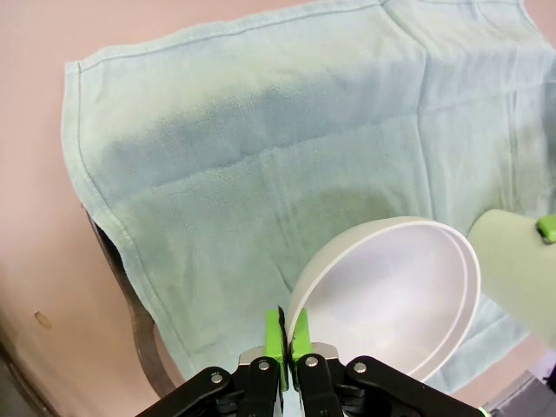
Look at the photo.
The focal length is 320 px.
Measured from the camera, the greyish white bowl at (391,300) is 170 mm away.
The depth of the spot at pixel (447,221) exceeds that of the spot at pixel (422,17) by 42 mm.
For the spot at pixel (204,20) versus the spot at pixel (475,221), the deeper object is the spot at pixel (475,221).
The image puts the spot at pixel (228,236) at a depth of 176 mm.
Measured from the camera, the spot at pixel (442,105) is 182 mm away.
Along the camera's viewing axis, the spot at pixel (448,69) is 162 mm out.
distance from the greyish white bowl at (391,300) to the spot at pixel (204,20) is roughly 194 mm
